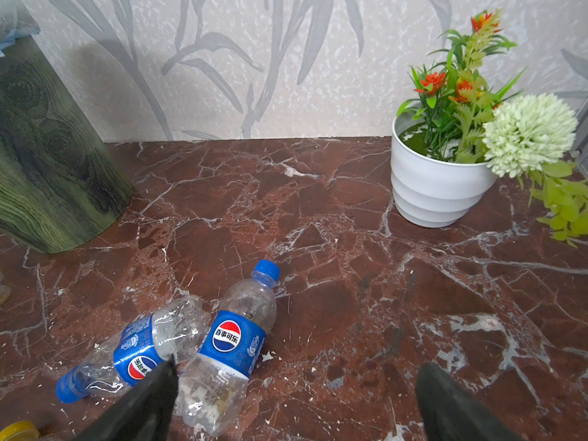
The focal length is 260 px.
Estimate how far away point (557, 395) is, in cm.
22.5
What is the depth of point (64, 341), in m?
0.33
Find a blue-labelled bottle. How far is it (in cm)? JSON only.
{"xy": [216, 374], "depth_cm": 22.1}
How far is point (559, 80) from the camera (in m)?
0.39
